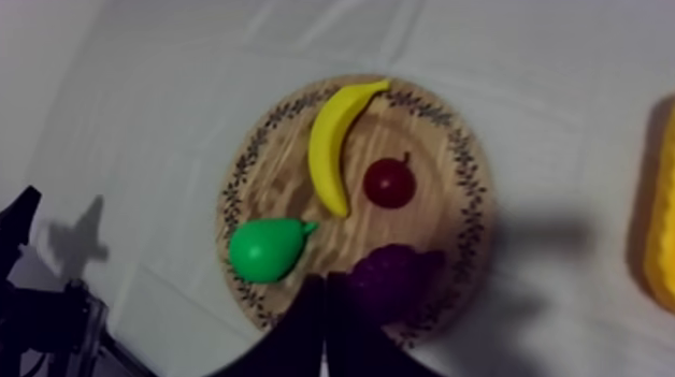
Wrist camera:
Input: Tell me the distance between the camera and the surface at (577, 277). A rough figure will do. Don't use digits.
Output: Thirty-three centimetres.
Input: Tell me the distance between the camera and the surface at (318, 60). A rough figure will do. Don't use digits.
Output: Fifty centimetres.
Input: Tell me the distance between the camera and the surface at (75, 267). A rough figure will do. Don't use digits.
Output: Fifty-nine centimetres.
Input: Tell me the distance between the camera and the surface at (341, 84). A rough figure will do. Don't use digits.
Output: Forty-eight centimetres.
